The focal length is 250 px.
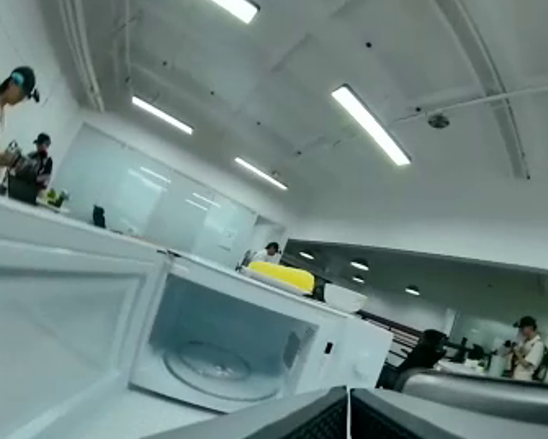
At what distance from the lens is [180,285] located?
602 mm

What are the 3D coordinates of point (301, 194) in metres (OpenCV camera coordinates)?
(0.674, -0.642, 6.241)

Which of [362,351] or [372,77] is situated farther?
[372,77]

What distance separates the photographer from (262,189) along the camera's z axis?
19.984 ft

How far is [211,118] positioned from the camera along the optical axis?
213.94 inches

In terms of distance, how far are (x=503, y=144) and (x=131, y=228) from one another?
6355 millimetres

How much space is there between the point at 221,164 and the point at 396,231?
4.07 metres

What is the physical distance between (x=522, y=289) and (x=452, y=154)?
8.731ft

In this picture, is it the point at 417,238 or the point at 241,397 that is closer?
the point at 241,397

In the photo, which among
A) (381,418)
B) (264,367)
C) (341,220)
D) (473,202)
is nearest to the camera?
(381,418)

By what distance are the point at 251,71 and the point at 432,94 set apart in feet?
8.66

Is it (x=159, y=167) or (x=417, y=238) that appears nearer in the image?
(x=417, y=238)

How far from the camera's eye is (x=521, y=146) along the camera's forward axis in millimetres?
2021

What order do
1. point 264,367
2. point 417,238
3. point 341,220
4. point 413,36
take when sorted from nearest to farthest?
1. point 264,367
2. point 413,36
3. point 417,238
4. point 341,220

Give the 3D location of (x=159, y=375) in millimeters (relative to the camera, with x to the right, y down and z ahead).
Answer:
(-209, 250, 371)

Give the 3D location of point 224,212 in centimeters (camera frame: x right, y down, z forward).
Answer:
(-109.9, -17.2, 576.7)

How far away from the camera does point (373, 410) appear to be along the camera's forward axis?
70 mm

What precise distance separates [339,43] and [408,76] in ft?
2.88

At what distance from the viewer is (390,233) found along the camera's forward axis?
3.78 m

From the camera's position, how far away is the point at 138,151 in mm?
5218

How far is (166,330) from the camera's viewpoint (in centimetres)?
55.5

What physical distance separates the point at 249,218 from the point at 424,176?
387.2cm

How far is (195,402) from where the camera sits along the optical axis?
360 millimetres
